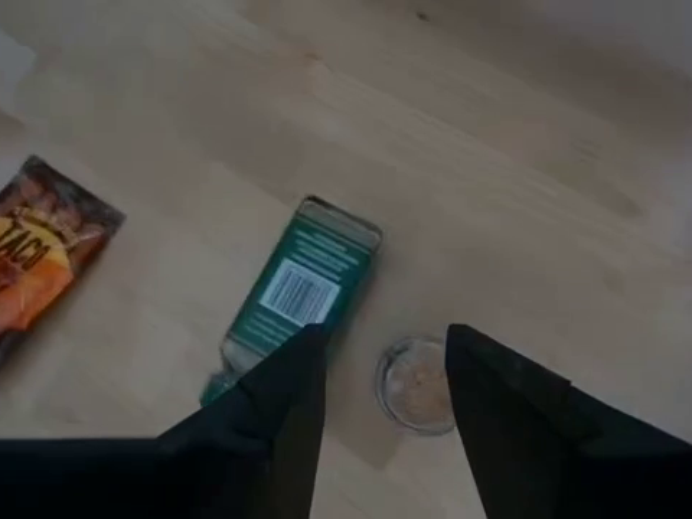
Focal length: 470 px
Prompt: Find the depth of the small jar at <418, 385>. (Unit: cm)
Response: 23.1cm.

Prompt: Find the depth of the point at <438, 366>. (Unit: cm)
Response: 23.2cm.

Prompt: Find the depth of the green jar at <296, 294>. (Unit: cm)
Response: 20.3cm.

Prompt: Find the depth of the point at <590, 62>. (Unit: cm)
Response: 25.7cm.

